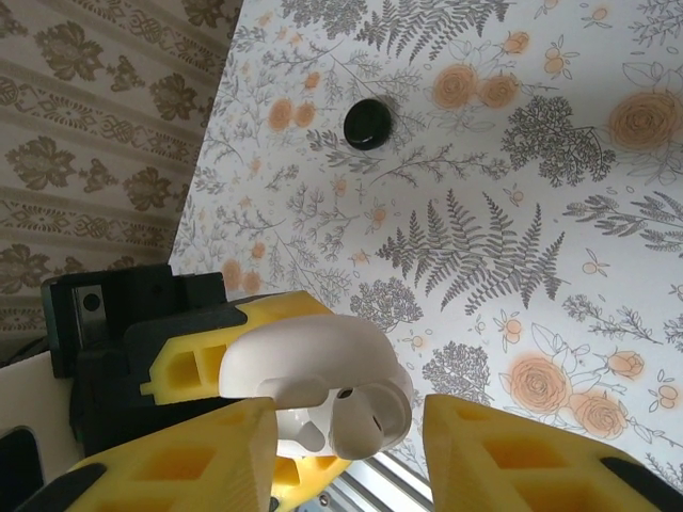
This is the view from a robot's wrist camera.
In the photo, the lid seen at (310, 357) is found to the left of the gripper.
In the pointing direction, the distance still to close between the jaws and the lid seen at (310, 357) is 25 millimeters.
